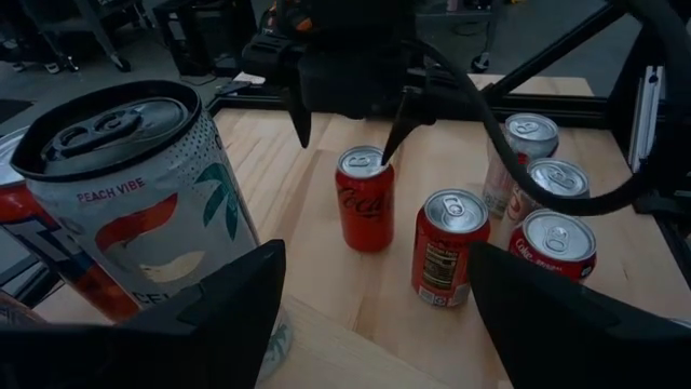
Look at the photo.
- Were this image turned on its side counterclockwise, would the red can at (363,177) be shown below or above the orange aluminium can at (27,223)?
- above
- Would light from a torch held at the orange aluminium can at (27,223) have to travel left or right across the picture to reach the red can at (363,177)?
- right
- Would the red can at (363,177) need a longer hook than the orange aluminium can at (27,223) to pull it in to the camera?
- yes
